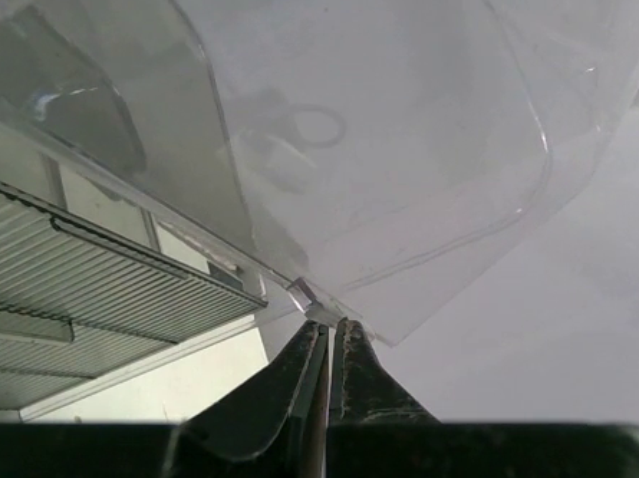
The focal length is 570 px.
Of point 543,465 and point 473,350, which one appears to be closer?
point 543,465

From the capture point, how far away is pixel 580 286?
69.9cm

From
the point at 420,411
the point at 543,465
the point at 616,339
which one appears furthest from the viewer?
the point at 616,339

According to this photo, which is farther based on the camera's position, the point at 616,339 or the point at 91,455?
the point at 616,339

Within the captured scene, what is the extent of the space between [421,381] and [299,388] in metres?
0.667

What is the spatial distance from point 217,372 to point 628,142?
0.604 m

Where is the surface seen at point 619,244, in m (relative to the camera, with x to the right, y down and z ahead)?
(0.385, 0.007, 0.699)

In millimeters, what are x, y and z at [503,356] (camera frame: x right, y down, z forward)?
(236, 151, 703)

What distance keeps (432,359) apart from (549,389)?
0.149 meters

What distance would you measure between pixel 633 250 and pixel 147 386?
597 mm

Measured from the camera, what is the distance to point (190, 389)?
0.506 m

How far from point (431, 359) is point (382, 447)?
73.0 cm

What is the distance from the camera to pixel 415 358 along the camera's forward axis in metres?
0.741

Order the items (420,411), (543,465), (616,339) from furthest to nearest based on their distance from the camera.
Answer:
1. (616,339)
2. (420,411)
3. (543,465)

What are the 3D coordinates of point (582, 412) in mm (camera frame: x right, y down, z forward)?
(318, 210, 652)

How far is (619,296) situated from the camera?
2.228 ft

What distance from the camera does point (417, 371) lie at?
0.734 meters

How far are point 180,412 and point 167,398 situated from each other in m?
0.019

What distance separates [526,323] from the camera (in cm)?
70.8

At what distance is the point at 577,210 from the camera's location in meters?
0.732

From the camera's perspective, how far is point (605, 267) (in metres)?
0.696

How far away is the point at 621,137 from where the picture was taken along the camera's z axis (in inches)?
29.19
